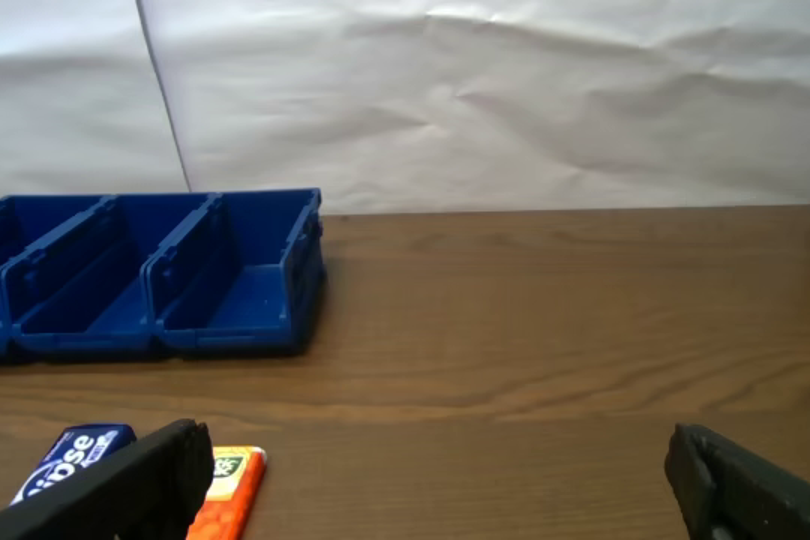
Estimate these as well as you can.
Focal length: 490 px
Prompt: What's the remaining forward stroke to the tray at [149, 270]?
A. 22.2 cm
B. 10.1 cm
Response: A. 22.2 cm

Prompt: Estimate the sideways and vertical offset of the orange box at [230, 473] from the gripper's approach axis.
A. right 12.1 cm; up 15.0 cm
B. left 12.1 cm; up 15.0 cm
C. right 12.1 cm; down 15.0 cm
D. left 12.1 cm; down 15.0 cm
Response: D. left 12.1 cm; down 15.0 cm

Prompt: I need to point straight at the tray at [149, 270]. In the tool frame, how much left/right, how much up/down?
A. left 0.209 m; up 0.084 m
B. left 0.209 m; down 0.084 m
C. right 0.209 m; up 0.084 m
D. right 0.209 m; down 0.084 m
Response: B. left 0.209 m; down 0.084 m

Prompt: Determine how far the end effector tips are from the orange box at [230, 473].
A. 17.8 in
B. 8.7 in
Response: B. 8.7 in

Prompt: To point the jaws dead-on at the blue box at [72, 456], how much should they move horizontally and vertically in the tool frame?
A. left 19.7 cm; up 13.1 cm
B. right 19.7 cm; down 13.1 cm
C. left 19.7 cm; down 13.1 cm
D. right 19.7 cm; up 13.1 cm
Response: C. left 19.7 cm; down 13.1 cm

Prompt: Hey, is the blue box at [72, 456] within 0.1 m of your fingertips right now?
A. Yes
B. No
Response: B. No

